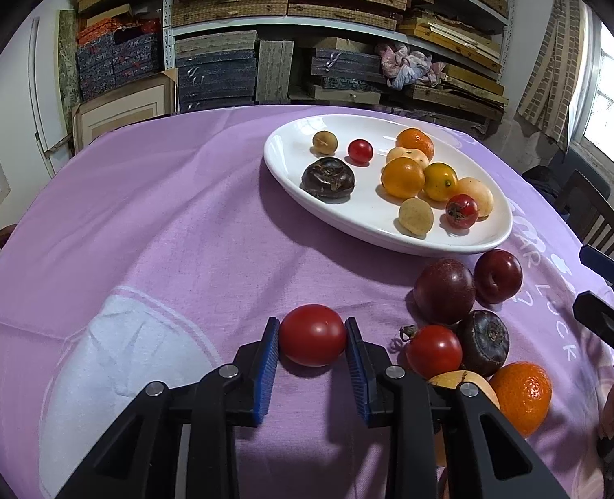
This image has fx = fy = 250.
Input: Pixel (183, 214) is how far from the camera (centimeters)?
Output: Pixel (183, 214) sits about 16.9 centimeters away.
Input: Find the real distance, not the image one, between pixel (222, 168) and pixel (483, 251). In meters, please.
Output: Just about 0.250 meters.
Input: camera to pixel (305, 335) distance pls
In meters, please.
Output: It's 0.107 meters away.
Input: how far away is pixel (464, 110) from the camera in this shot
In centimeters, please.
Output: 106.6 centimeters.
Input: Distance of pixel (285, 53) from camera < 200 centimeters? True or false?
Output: True
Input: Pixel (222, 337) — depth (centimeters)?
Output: Approximately 12.8 centimeters.
